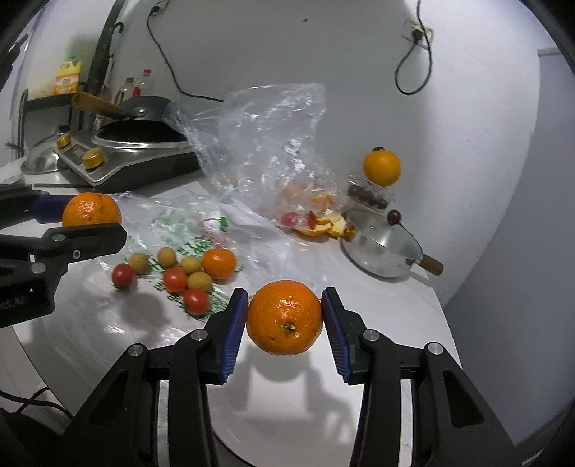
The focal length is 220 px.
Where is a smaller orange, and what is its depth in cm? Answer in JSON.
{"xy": [218, 261], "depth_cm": 23.9}
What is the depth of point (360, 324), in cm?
8.4
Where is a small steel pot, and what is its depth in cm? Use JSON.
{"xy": [382, 248], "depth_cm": 33.2}
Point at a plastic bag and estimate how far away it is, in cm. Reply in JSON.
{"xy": [252, 144], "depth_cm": 35.2}
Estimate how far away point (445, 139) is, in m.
0.486
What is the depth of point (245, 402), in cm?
13.6
